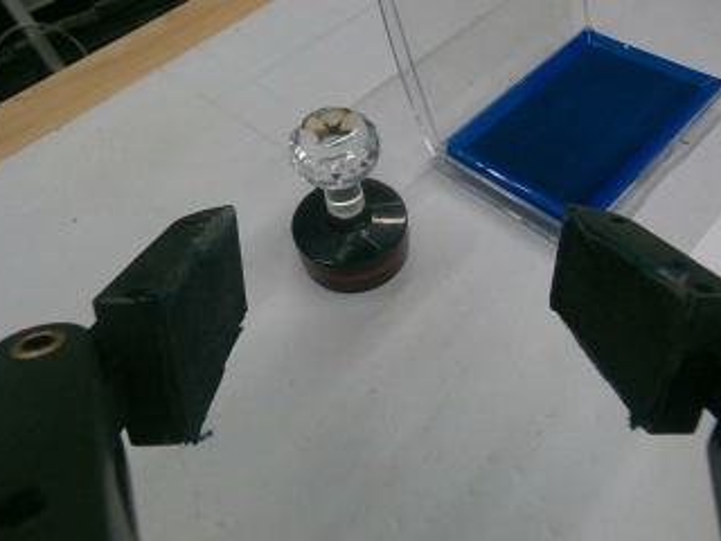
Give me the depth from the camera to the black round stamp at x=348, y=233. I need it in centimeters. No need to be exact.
21 cm.

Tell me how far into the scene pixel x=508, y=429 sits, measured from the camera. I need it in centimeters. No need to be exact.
18 cm.

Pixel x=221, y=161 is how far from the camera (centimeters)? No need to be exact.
29 cm.

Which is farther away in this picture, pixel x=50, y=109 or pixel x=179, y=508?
Pixel x=50, y=109.

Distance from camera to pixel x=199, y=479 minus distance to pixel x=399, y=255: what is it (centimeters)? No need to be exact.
-3 cm.

